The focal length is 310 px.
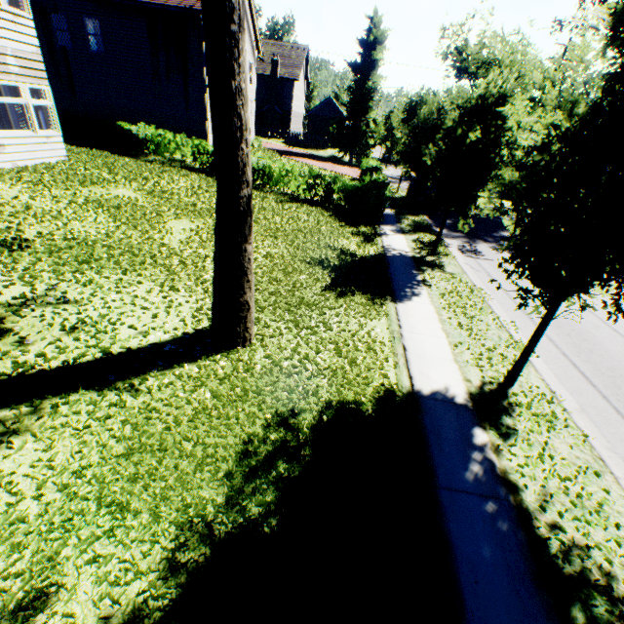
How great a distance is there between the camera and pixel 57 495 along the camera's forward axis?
3.39 m

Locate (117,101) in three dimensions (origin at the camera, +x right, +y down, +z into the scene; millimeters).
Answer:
(-12225, -13206, 19609)

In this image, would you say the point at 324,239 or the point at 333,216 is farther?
the point at 333,216

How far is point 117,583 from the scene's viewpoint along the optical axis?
292cm

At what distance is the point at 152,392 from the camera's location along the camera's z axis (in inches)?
187

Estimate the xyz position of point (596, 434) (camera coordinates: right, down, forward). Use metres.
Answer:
(5.41, 2.33, 5.94)

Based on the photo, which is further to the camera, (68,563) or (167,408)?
(167,408)

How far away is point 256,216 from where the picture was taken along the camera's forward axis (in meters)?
12.9

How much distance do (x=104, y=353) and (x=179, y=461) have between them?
234 centimetres

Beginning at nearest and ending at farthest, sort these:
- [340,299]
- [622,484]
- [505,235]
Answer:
[622,484], [340,299], [505,235]

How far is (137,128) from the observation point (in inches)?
651

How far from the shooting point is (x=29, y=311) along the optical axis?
5.37m

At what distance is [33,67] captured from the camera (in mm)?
11023

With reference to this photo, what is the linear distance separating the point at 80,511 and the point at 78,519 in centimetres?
7

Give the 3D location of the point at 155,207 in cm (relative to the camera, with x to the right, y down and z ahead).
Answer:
(-540, -362, 1077)

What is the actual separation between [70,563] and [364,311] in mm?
7069

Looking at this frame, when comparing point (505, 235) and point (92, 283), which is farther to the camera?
point (505, 235)

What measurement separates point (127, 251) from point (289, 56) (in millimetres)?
47417

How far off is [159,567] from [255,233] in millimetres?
9689

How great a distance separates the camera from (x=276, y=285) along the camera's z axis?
8.42 metres

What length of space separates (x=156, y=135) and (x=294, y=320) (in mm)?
15918

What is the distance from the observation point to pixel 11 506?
314 cm

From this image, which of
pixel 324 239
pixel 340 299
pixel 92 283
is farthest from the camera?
pixel 324 239
